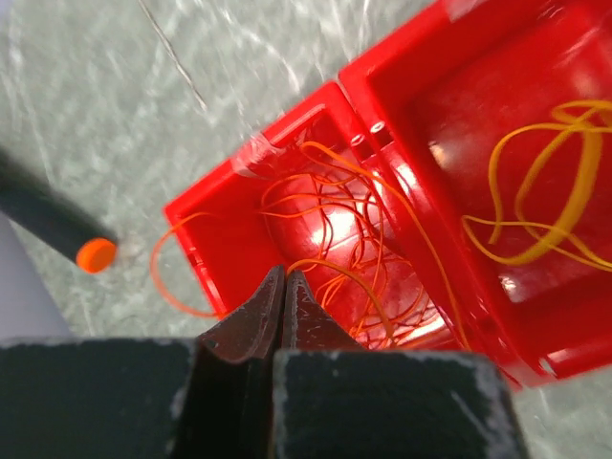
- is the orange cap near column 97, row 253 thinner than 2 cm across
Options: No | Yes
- No
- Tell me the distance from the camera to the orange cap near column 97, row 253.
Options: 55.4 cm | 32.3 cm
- 32.3 cm
